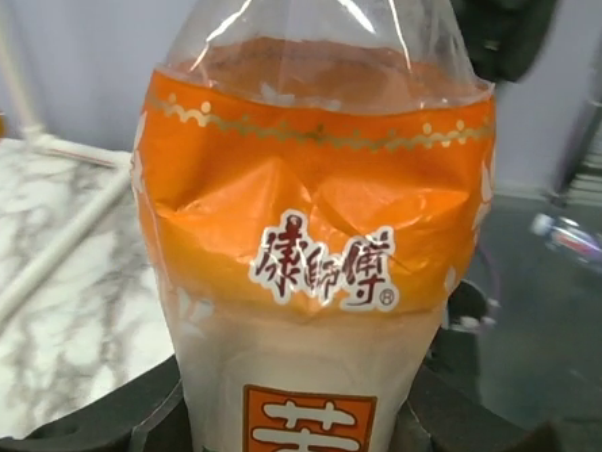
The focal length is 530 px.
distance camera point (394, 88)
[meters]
around 0.076 meters

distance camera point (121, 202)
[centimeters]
around 83.8 centimeters

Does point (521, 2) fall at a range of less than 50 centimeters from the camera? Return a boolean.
true

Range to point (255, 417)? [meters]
around 0.081 meters

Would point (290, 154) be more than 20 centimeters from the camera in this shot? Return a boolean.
false

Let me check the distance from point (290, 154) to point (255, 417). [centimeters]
around 4.0 centimeters

